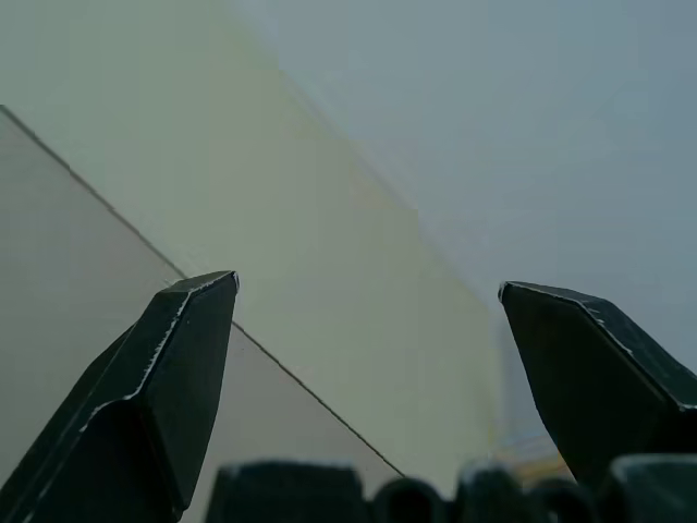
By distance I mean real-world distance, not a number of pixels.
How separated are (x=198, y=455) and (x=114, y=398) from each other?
2.5 centimetres

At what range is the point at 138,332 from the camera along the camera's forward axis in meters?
0.066

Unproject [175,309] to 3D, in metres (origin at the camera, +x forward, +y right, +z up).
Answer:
(0.071, -0.028, -0.008)

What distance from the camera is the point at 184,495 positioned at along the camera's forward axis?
0.220 feet

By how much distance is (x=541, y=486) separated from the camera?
0.178ft

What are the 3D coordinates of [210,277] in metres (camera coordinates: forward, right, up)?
(0.102, -0.032, -0.004)

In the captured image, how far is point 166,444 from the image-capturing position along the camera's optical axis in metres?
0.061

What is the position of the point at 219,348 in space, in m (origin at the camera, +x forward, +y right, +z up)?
(0.089, -0.026, -0.018)

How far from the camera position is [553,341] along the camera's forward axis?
0.080 meters

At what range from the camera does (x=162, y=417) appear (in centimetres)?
6.0

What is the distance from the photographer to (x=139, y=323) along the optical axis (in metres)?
0.069

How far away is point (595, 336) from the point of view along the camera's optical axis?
6.8cm

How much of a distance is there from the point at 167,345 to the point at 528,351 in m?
0.071

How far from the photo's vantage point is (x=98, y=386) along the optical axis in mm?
58

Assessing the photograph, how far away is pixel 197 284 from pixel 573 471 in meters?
0.078

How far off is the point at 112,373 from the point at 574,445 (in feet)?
0.246

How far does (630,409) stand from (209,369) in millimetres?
69
